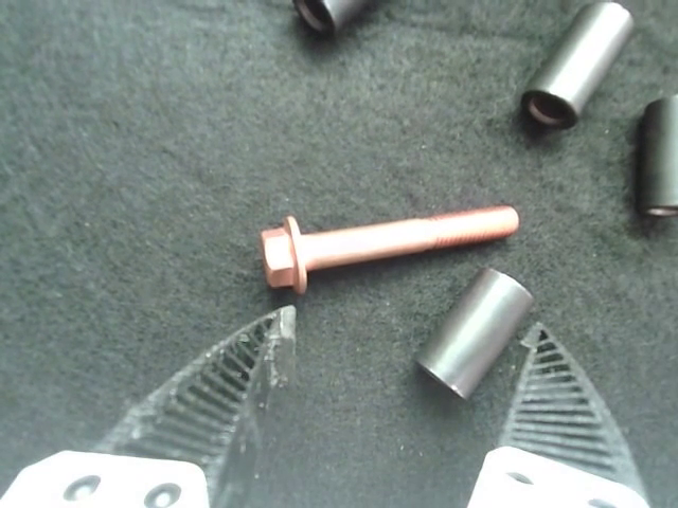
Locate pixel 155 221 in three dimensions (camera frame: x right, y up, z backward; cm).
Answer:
(-6.4, 1.3, -16.7)

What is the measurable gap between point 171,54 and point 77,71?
3.4 centimetres

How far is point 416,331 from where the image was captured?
0.17 metres

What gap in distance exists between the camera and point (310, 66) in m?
0.18

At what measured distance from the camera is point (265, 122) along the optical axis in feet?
0.58

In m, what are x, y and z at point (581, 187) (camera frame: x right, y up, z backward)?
(0.091, 0.026, -0.180)

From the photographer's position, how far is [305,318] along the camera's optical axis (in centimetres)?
16.4

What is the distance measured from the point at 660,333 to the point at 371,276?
0.348ft

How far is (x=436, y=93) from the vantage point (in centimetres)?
18.2

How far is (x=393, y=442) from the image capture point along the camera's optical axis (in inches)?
6.26

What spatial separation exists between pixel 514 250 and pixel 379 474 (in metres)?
0.09

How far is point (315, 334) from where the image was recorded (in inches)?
6.43

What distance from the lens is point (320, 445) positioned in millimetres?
158

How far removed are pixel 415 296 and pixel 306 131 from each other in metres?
0.07
